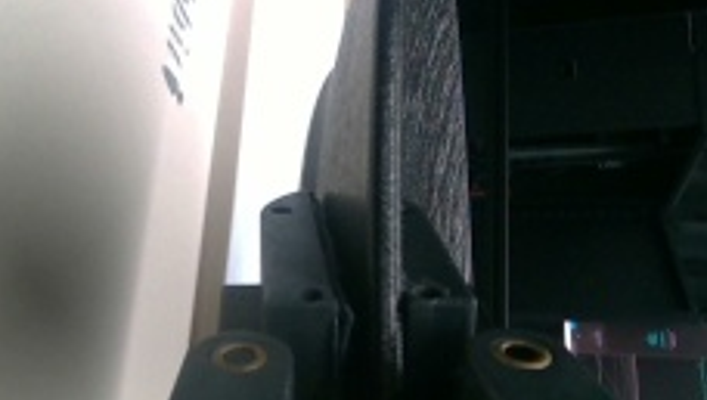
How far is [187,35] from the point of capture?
30.2cm

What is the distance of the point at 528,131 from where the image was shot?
1575 millimetres

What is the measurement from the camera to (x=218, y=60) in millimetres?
330

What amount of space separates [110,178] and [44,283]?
0.050 m

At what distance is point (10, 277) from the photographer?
19.4cm

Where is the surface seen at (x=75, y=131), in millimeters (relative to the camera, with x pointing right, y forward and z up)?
(-97, 225, 24)

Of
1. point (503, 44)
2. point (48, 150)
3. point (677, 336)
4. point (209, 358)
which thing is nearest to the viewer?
point (209, 358)

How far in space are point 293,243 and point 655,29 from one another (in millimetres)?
1614

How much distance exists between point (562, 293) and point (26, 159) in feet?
5.428

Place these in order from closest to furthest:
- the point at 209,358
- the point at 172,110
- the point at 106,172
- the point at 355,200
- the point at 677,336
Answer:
the point at 209,358
the point at 355,200
the point at 106,172
the point at 172,110
the point at 677,336

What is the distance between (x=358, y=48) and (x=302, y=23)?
379mm

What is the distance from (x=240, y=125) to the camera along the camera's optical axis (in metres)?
0.330

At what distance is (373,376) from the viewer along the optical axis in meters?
0.079

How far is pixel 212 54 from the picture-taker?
0.325 metres

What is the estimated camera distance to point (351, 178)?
0.301 ft

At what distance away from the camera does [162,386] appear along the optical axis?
0.907ft

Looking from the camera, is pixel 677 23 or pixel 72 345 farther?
pixel 677 23

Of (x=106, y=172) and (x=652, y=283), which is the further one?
(x=652, y=283)

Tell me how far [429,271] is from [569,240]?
1.896m

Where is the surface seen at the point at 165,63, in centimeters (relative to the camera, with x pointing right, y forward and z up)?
(-8.1, 28.4, 5.9)

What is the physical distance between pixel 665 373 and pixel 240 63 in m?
1.532

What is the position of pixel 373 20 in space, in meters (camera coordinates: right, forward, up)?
(0.002, 0.090, 0.024)

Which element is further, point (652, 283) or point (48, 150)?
point (652, 283)
